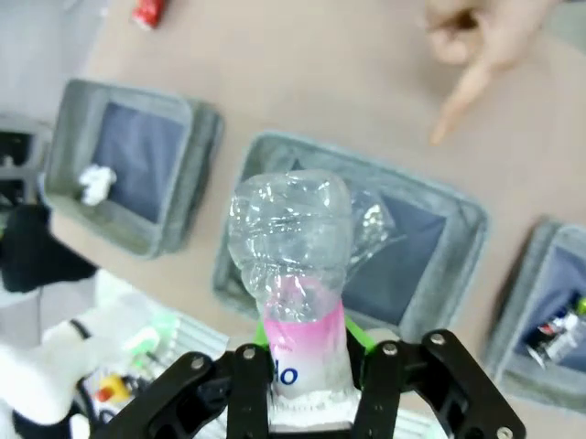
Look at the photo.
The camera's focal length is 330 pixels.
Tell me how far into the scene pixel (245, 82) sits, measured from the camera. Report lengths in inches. 17.5 inches.
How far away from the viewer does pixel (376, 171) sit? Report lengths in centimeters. 39.1 centimeters.
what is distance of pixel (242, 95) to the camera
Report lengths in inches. 17.6 inches.
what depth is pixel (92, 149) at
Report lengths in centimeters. 52.0 centimeters.
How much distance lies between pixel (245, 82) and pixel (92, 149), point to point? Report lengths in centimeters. 30.9 centimeters.
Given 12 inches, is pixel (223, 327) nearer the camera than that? No.
